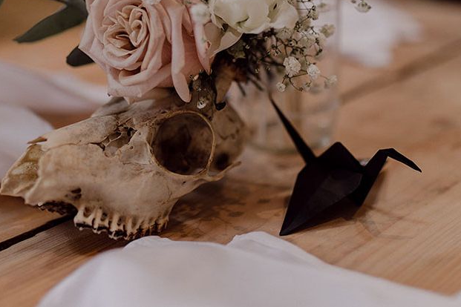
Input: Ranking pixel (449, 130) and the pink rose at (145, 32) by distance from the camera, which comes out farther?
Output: pixel (449, 130)
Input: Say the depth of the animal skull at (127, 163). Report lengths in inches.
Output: 22.4 inches
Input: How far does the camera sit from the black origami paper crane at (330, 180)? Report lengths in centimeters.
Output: 61.8 centimeters
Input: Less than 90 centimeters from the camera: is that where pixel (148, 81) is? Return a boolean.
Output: true
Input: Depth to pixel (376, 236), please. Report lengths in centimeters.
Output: 58.0 centimeters
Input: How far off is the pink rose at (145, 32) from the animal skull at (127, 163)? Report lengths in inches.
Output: 3.0 inches
